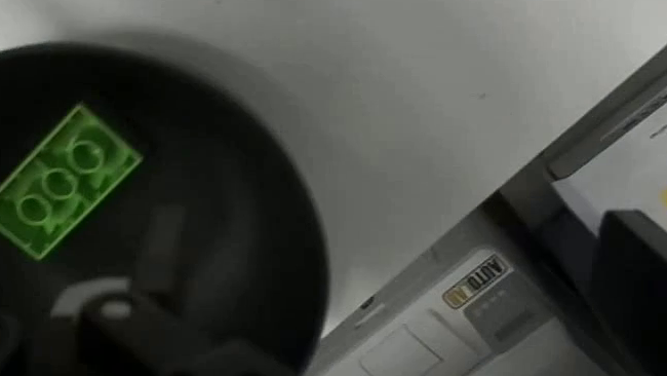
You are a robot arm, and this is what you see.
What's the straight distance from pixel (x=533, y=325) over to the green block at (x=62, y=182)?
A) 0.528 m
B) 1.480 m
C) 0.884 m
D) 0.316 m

C) 0.884 m

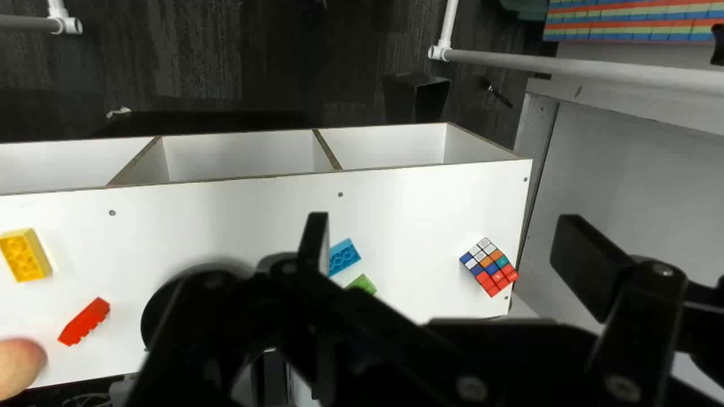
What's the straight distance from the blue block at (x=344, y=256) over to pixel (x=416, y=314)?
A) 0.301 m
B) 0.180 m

B) 0.180 m

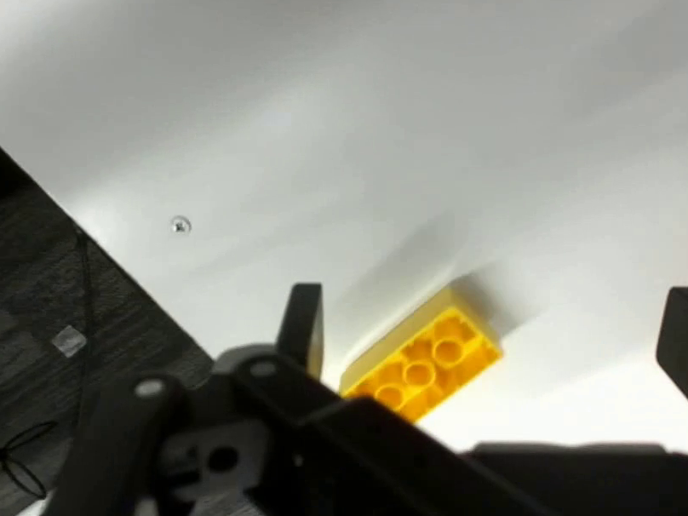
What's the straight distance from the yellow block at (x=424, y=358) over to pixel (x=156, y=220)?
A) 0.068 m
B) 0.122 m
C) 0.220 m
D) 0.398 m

B) 0.122 m

